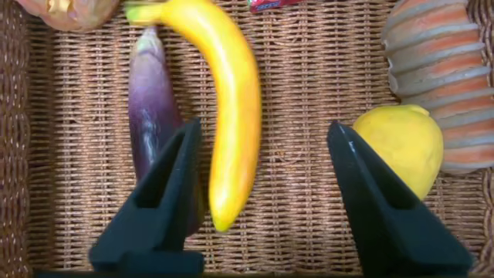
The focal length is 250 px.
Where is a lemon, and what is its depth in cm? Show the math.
Location: (401, 147)
Endpoints: (378, 107), (438, 171)
Size in pixels = √((438 - 378)² + (171 - 107)²) = 88 px
Actual size ≈ 5.4 cm
Depth = focal length × actual size / size in pixels = 250 × 5.4 / 88 = 15.3 cm
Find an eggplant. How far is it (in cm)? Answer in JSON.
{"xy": [154, 100], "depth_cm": 16.7}
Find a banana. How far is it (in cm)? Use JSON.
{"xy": [231, 116], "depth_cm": 16.9}
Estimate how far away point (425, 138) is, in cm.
14.9
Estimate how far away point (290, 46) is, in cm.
20.9
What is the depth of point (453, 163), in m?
0.181
